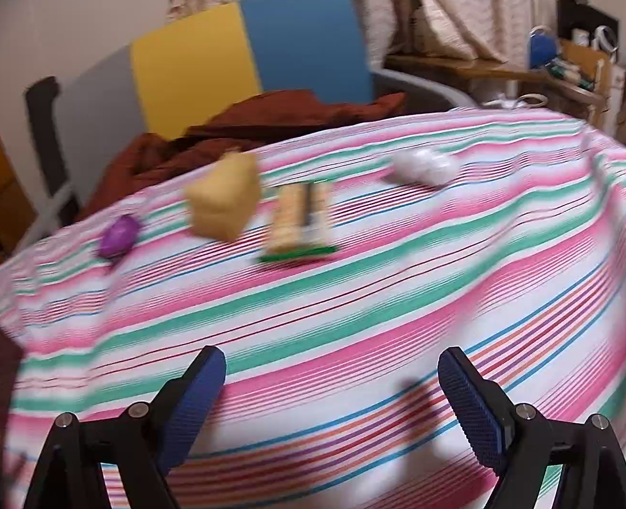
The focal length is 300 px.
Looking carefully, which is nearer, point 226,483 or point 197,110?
point 226,483

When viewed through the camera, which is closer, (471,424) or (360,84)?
(471,424)

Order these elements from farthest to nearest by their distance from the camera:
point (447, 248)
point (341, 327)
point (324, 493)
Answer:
point (447, 248) → point (341, 327) → point (324, 493)

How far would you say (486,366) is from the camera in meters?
0.127

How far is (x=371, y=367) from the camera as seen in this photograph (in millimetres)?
144

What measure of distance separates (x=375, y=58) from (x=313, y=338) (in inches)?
45.51

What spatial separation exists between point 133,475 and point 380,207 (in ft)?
0.810

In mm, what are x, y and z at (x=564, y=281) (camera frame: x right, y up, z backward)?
(176, -17, -151)

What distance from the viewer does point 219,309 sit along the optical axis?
193 mm

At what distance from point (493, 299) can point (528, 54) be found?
1.785 metres

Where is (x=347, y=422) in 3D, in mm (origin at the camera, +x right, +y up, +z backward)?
(15, -80, -124)

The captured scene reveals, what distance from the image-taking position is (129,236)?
0.255m

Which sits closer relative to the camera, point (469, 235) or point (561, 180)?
point (469, 235)

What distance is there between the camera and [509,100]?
0.783 metres

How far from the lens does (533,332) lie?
13.3cm

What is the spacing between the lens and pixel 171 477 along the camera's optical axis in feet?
0.353

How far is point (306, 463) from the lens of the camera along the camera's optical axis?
111 millimetres

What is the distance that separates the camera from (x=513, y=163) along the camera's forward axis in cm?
27.7

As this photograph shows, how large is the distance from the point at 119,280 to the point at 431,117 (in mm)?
474

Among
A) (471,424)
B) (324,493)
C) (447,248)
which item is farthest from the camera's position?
(447,248)

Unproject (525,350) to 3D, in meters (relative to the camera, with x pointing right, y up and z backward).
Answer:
(0.118, -0.053, -0.127)

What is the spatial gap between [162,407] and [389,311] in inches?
5.31

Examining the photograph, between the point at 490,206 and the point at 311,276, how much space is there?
172 mm
